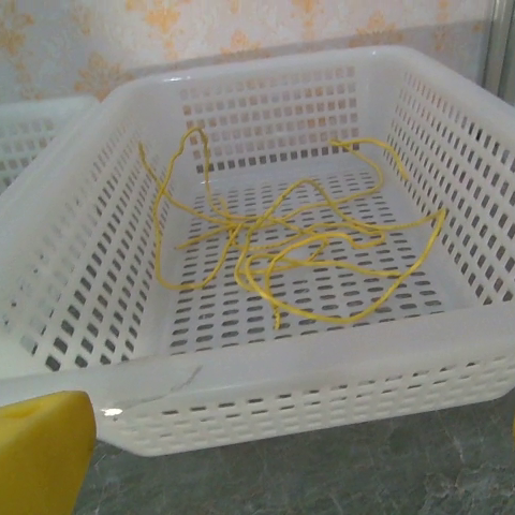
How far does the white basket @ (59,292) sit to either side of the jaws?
0.113 meters to the left

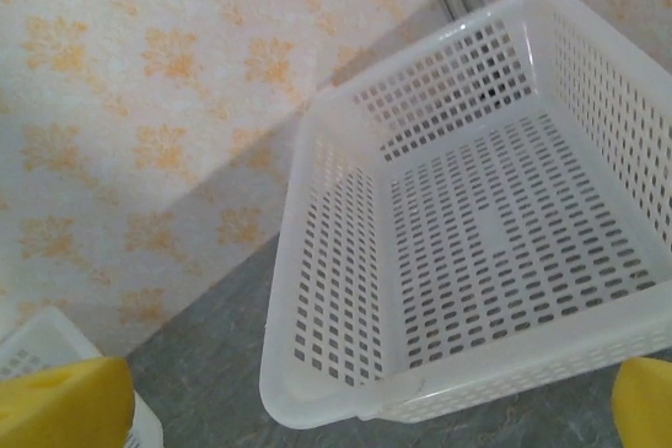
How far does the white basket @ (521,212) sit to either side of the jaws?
0.119 meters to the right

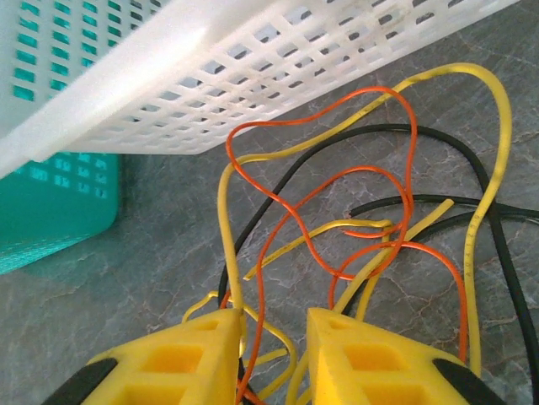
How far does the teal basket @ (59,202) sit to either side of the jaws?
0.124 meters to the left

